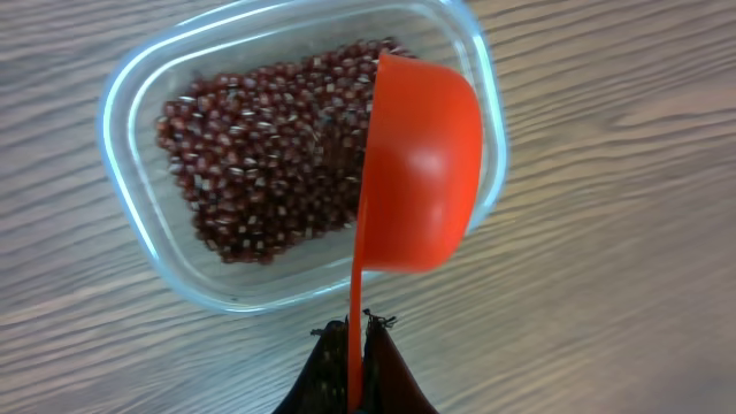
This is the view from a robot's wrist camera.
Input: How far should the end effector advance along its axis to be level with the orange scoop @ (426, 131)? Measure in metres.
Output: It's 0.031 metres.
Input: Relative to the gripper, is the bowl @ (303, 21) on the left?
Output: Yes.
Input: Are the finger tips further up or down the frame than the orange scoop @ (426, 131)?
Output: The finger tips are further down in the frame.
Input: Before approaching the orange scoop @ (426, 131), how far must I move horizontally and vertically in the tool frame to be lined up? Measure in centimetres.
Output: You'd move 1.7 centimetres right and 4.7 centimetres up.
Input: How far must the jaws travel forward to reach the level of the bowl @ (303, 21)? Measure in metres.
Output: 0.143 metres forward.
